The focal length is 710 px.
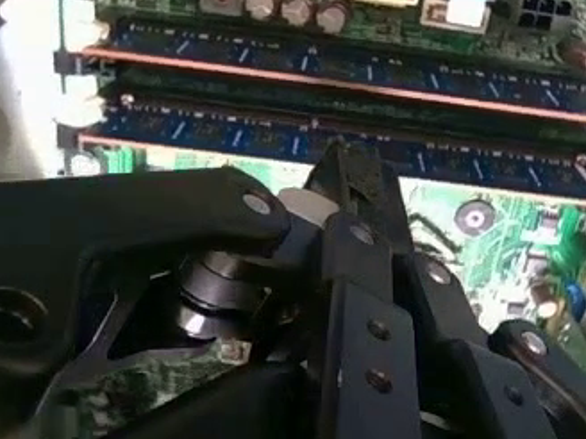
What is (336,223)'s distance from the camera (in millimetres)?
118

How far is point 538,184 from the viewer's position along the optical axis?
6.92 inches

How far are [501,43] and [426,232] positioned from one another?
0.197 ft

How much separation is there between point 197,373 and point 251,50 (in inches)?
4.81

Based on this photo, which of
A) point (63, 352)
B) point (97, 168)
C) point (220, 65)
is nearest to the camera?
point (63, 352)

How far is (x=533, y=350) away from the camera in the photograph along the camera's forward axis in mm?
111

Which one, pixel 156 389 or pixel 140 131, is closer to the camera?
pixel 140 131

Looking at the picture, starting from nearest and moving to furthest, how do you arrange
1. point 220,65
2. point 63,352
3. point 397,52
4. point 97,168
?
point 63,352 < point 220,65 < point 397,52 < point 97,168

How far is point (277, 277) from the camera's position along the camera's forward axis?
0.355 ft

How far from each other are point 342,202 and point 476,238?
0.316ft

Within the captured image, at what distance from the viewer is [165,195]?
10.0cm

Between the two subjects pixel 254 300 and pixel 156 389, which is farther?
pixel 156 389

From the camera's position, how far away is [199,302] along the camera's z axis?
10.7cm

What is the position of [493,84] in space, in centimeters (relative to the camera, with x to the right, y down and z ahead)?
(5.1, -3.4, 17.5)

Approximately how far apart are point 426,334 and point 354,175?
0.045 meters

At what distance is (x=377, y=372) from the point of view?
3.27 inches

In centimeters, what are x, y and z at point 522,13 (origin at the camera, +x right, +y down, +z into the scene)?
(5.7, -5.1, 17.2)

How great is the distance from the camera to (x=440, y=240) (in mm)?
215

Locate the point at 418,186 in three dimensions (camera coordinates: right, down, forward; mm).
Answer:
(38, -10, 208)

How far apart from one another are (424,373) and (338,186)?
0.046 metres

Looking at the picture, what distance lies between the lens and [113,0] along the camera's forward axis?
0.624ft

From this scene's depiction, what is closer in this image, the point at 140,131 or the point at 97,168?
the point at 140,131

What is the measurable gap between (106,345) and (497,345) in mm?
60
